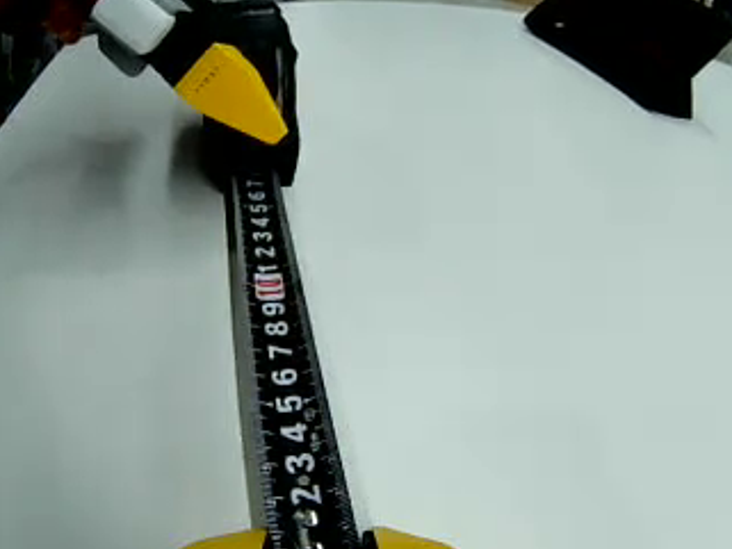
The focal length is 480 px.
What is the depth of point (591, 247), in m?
0.219
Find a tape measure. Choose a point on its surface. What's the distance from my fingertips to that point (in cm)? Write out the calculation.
Where the fingertips would meet: pixel (336, 510), depth ≈ 12.5 cm
Tape measure: pixel (281, 390), depth ≈ 13.6 cm
Ahead = object depth - fingertip depth = 13.6 - 12.5 = 1.1 cm
Right of the fingertips ≈ -1.5 cm
Down from the fingertips ≈ -3.3 cm
Straight-line distance = √(ahead² + right² + down²) = √(1.1² + (-1.5)² + (-3.3)²) = 3.8 cm
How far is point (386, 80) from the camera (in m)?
0.335
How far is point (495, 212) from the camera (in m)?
0.232
